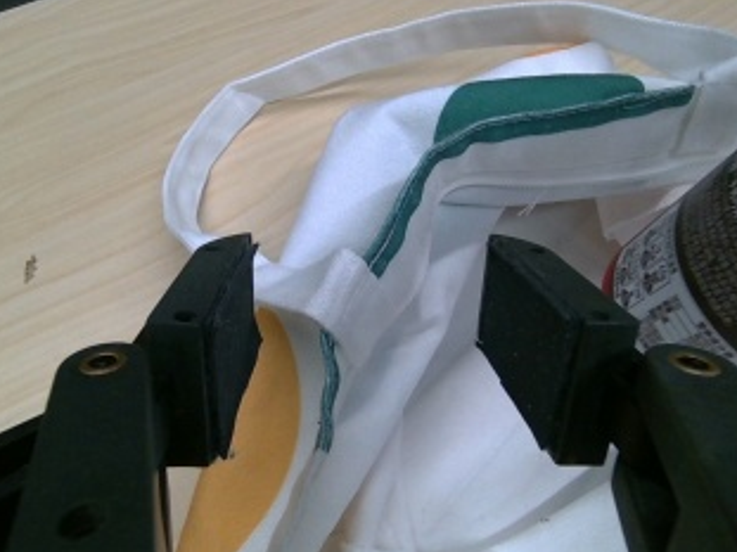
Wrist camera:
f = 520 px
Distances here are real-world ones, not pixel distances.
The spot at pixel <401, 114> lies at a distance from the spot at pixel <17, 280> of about 206 mm.
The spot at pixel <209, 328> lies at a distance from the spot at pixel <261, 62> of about 299 mm.
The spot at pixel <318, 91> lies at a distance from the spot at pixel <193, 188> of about 105 mm.
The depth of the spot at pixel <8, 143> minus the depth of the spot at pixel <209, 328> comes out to 213 mm.
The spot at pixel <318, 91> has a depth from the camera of 319 mm.
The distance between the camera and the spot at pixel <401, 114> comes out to 207 mm.
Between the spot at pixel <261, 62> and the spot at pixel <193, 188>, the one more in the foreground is the spot at pixel <193, 188>.
